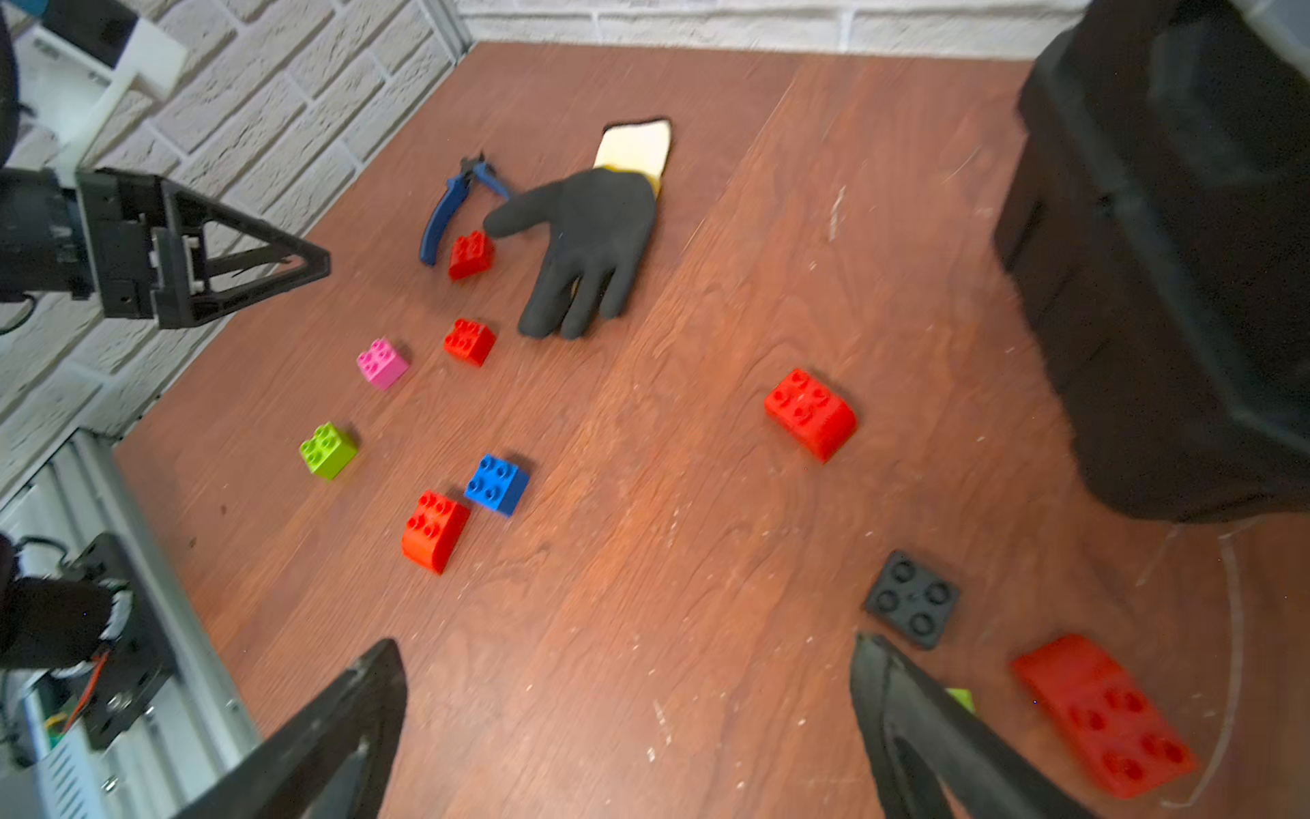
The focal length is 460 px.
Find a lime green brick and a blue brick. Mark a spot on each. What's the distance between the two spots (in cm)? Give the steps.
Lime green brick: at (329, 450), depth ≈ 39.2 cm
Blue brick: at (498, 484), depth ≈ 32.3 cm
Offset in the image plane ≈ 16.4 cm
Depth offset = 39.2 − 32.3 = 6.9 cm
Straight-line distance = √(offset in the image plane² + depth offset²) = √(16.4² + 6.9²) = 17.8 cm
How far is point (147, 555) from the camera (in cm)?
43.0
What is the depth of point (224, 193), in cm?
60.1
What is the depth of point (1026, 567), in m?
0.23
